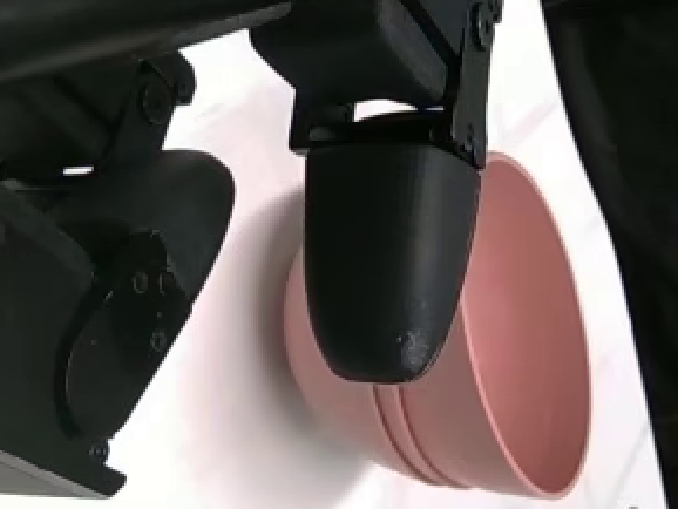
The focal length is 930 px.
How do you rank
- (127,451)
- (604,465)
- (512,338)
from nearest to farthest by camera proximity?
(127,451) < (512,338) < (604,465)

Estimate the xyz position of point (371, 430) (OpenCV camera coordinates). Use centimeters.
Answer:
(1.1, 6.0, 32.0)

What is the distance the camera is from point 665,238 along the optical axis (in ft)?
3.259

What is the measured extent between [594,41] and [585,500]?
0.530 meters

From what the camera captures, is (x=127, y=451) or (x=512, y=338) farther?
(x=512, y=338)

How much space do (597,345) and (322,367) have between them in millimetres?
347

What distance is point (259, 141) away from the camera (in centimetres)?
34.3

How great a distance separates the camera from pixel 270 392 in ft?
1.138

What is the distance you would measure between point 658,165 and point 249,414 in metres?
0.743

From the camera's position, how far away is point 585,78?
38.01 inches

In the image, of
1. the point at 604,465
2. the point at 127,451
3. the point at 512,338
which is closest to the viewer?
the point at 127,451

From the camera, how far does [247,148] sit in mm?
338

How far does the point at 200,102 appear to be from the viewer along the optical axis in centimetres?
31.7

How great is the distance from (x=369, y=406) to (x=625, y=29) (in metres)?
0.734

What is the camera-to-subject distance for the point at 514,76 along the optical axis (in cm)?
52.9

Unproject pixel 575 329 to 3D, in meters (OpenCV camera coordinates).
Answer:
(0.099, 0.031, 0.387)

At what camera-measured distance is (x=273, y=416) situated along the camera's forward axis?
13.70 inches

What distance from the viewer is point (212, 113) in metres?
0.322

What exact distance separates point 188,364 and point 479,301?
13.5cm

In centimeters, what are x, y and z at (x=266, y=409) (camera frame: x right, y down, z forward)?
(-2.6, 5.6, 34.4)

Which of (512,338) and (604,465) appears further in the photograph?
(604,465)

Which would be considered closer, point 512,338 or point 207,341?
point 207,341
